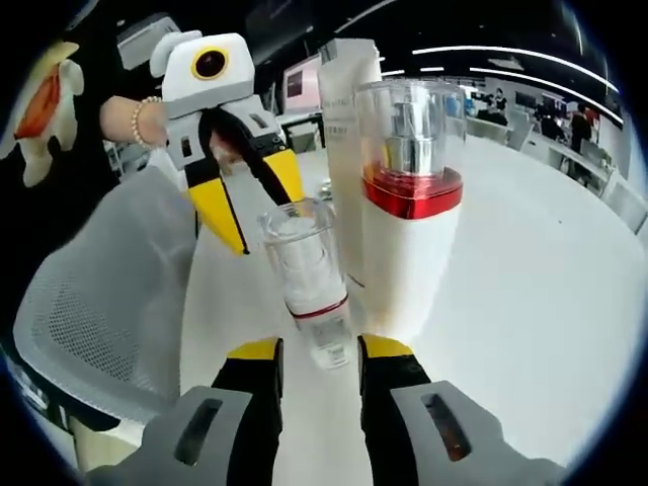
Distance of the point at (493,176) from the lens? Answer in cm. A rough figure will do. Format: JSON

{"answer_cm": 37}

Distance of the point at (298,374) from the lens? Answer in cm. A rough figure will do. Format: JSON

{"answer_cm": 14}

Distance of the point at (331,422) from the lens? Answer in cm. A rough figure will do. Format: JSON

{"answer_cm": 11}

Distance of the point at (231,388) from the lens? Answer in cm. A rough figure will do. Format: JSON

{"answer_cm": 6}

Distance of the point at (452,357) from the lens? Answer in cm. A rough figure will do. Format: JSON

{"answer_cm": 13}

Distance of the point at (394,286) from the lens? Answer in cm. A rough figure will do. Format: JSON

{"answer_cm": 10}

